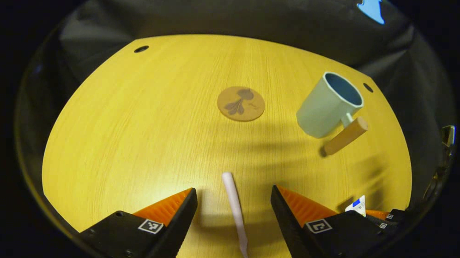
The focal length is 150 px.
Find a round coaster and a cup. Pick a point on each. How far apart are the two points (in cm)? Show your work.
Round coaster: pixel (240, 102), depth ~ 26.8 cm
Cup: pixel (334, 101), depth ~ 15.8 cm
Difference in the image plane ~ 12.1 cm
Depth difference = 26.8 - 15.8 = 11.0 cm
Distance = sqrt(difference in the image plane**2 + depth difference**2) = sqrt(12.1**2 + 11.0**2) = 16.4 cm
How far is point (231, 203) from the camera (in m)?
0.161
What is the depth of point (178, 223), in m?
0.085
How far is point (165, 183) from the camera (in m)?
0.171
